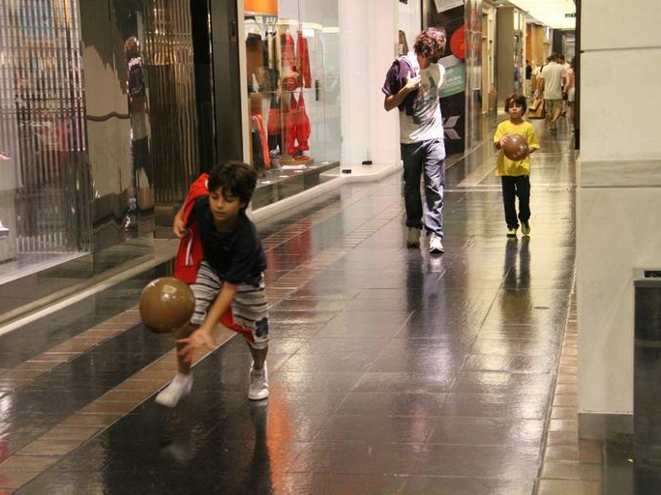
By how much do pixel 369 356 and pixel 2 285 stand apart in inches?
116

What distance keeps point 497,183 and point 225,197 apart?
1195cm

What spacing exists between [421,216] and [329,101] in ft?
24.3

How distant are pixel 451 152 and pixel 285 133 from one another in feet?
27.5

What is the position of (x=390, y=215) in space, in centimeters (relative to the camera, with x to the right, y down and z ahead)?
(70, -38, 1319)

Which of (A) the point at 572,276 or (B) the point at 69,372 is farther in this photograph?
(A) the point at 572,276

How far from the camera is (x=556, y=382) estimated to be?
19.2 ft

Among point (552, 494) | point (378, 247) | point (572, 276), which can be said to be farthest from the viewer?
point (378, 247)

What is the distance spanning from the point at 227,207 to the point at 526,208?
251 inches

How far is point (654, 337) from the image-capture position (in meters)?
4.60

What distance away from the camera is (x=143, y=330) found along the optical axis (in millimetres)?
7478

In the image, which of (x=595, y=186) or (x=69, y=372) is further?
(x=69, y=372)

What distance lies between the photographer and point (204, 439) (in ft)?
16.8

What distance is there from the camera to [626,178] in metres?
4.86

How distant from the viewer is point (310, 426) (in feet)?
17.2

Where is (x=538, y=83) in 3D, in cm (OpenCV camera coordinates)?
(559, -441, 3052)

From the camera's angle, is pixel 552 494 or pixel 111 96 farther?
pixel 111 96

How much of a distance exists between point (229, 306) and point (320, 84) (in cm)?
1195

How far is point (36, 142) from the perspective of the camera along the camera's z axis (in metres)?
8.53

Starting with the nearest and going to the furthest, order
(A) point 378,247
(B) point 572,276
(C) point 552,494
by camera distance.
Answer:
(C) point 552,494, (B) point 572,276, (A) point 378,247

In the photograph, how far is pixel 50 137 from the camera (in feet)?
28.6

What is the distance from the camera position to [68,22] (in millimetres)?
8950

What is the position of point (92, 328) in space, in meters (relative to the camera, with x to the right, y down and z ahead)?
(-1.60, 0.54, 7.62)
